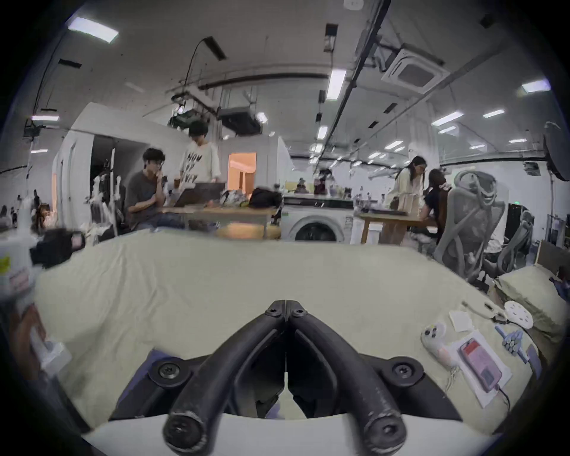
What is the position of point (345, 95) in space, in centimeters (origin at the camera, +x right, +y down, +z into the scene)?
(155.9, -341.3, 329.4)

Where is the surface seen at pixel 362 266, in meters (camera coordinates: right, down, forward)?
(0.337, 0.165, 0.678)

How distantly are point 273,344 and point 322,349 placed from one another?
0.095ft

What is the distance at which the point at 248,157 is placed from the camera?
5949 mm

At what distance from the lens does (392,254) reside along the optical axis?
2.714 feet

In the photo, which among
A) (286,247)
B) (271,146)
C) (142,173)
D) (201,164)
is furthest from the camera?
(271,146)

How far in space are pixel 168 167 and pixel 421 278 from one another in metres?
5.963

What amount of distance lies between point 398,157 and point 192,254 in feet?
27.275

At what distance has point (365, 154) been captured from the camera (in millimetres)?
7074

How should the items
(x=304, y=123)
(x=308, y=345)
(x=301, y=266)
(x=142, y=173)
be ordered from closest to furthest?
(x=308, y=345)
(x=301, y=266)
(x=142, y=173)
(x=304, y=123)

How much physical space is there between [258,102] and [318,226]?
22.318ft

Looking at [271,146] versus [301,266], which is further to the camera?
[271,146]

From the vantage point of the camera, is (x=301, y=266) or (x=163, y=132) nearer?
(x=301, y=266)

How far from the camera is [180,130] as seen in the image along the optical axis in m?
4.604

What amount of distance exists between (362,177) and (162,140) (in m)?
7.985

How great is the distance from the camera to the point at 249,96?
5.221m

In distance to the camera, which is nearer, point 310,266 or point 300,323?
point 300,323

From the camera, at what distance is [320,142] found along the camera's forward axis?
7.173 m

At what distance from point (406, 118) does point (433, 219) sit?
6387 mm

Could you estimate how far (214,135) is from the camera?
17.426 ft

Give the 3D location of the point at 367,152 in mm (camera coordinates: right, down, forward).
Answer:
(4006, -3669, 6992)

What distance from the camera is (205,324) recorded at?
12.26 inches

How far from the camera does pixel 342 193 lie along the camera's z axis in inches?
55.51
